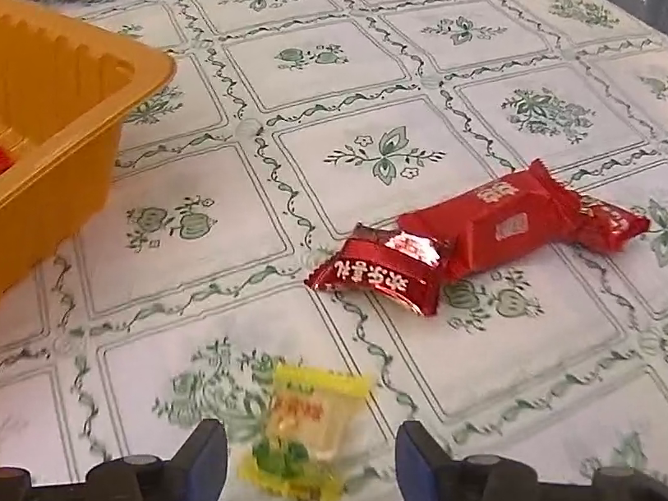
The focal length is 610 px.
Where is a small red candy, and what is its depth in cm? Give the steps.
Position in the image: (398, 266)
Endpoints: (335, 254), (443, 280)
Size in pixels = sqrt((443 - 335)**2 + (280 - 254)**2) = 111 px
Physical size ~ 4.0 cm
Depth = focal length * physical size / size in pixels = 610 * 4.0 / 111 = 22.0 cm
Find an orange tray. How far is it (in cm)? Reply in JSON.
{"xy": [24, 76], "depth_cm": 25.9}
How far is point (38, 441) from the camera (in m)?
0.19
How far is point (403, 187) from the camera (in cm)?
26.2
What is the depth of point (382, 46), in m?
0.33
